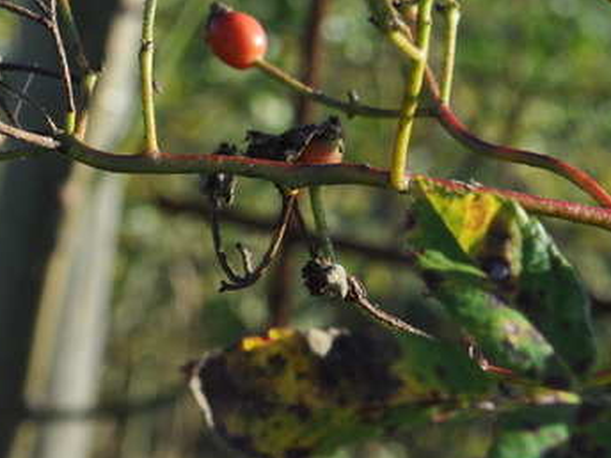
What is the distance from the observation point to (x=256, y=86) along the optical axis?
219 centimetres

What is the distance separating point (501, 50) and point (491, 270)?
198cm

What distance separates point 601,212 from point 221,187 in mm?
133

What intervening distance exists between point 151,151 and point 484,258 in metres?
0.12

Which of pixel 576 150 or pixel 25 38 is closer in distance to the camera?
pixel 25 38

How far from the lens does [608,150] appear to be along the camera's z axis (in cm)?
248

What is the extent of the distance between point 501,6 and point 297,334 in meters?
2.22

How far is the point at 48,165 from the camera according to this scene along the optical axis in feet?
3.96

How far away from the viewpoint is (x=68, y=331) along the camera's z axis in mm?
1294

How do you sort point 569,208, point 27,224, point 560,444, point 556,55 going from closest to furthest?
point 560,444 < point 569,208 < point 27,224 < point 556,55

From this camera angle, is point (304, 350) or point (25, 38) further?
point (25, 38)

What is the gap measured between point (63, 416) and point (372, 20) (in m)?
0.82

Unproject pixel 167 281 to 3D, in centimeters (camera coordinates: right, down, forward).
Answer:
(-27, 10, 297)

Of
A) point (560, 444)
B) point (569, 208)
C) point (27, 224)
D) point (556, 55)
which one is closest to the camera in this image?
point (560, 444)

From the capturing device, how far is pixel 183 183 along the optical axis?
252cm

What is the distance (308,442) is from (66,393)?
94cm

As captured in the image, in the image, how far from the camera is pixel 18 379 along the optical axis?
125 cm

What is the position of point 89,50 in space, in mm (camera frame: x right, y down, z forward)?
(-171, -141, 1201)

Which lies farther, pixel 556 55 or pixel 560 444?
pixel 556 55

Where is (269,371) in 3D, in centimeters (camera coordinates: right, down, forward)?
(-1, 4, 40)

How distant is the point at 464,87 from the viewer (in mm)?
2434

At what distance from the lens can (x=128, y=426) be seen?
10.5 ft

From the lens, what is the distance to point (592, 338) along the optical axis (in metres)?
0.39
